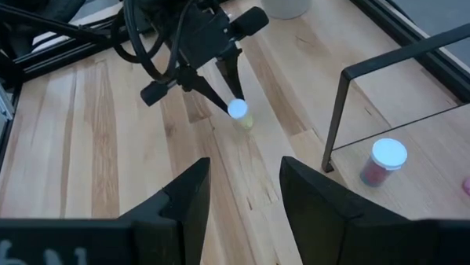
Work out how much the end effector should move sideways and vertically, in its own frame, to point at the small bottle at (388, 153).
right: 132 mm / down: 43 mm

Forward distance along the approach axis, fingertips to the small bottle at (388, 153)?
99 mm

